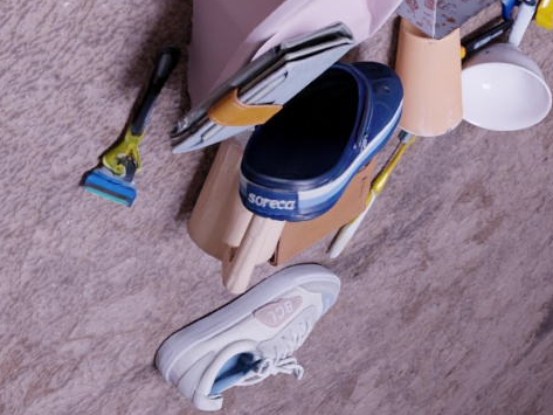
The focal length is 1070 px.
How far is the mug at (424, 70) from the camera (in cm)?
110.0
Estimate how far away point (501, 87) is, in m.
1.20
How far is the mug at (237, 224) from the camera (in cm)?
95.4
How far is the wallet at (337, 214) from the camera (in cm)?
114.2
